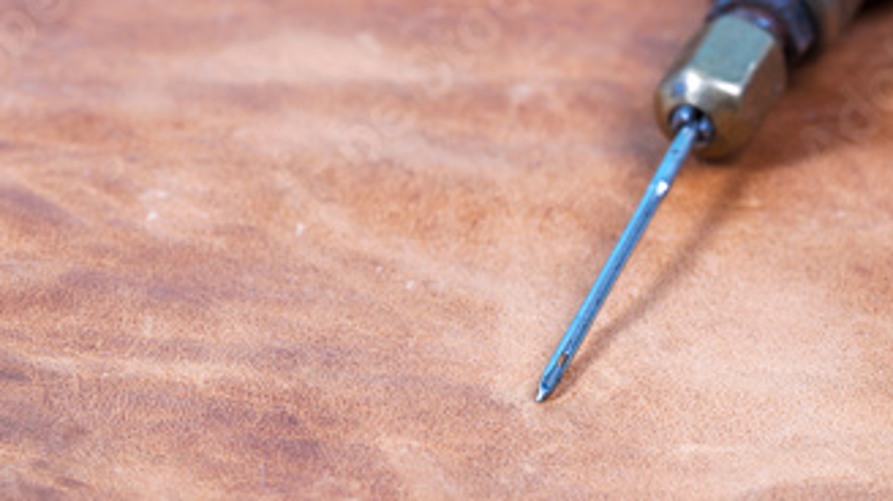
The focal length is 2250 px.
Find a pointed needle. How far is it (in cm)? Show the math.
Pixel: (619, 257)
Edges: (537, 401), (695, 121)
Span in the image = √((695 - 537)² + (401 - 121)²) = 322 px
True span ≈ 3.8 cm
Distance = focal length · true span / span in the image = 2250 · 3.8 / 322 = 26.6 cm
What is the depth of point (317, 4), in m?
0.301
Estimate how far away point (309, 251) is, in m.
0.260
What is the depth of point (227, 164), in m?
0.272
